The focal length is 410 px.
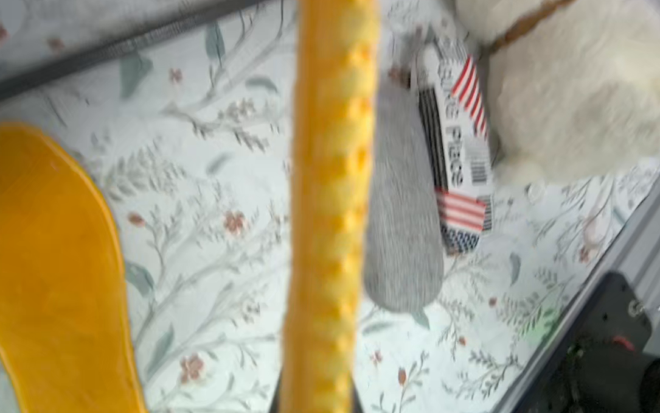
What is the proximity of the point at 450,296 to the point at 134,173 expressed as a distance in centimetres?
25.5

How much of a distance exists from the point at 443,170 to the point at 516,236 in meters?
0.116

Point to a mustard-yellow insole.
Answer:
(331, 70)

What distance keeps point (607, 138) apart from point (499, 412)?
0.738 feet

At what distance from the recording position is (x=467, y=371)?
0.349 metres

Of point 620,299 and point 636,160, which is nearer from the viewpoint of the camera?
point 636,160

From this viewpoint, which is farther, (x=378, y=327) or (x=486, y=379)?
(x=486, y=379)

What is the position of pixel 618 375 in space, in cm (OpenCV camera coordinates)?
(23.2, 12.4, 35.1)

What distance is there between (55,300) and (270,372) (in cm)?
13.5

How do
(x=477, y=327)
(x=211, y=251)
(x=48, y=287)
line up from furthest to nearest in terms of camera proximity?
1. (x=477, y=327)
2. (x=211, y=251)
3. (x=48, y=287)

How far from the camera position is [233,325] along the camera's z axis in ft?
0.913

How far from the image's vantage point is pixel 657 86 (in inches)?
12.37

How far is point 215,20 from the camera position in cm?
28.0

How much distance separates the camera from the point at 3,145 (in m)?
0.227

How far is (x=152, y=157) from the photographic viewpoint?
0.262m

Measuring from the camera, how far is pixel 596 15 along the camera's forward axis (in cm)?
31.3

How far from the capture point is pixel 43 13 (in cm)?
24.1

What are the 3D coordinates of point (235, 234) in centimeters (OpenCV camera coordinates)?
(-6.5, 1.6, 28.0)
